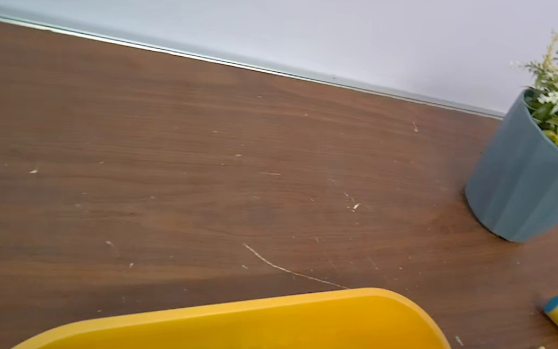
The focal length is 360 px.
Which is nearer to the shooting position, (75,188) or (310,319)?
(310,319)

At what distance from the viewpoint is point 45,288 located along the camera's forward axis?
25.1 cm

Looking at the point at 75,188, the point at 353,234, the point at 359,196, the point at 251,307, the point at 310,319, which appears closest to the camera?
the point at 251,307

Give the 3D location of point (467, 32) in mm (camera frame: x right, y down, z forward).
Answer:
(266, -184, 504)

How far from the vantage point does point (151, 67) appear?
1.379ft

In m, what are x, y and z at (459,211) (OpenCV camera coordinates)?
(0.218, 0.040, 0.404)

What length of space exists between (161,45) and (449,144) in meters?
0.372

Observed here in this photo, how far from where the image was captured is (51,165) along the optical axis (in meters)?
0.314

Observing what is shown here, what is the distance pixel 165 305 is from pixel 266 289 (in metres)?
0.071

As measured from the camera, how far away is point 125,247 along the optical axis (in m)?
0.281

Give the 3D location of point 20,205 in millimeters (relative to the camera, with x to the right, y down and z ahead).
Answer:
(-170, 24, 286)

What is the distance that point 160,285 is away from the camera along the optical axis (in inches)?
10.52

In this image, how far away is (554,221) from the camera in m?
0.340

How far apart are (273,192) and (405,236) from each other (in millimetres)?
141

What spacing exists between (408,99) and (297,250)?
1.085ft

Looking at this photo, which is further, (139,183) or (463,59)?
(463,59)

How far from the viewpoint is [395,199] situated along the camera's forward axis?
388 millimetres

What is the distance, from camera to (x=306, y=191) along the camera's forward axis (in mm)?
363

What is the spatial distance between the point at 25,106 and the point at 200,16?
7.49 inches

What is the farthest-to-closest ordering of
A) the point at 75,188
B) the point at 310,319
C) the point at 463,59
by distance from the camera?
1. the point at 463,59
2. the point at 75,188
3. the point at 310,319

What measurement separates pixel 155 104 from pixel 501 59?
0.492m

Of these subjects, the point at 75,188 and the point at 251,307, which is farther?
the point at 75,188

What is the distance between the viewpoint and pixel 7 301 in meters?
0.242
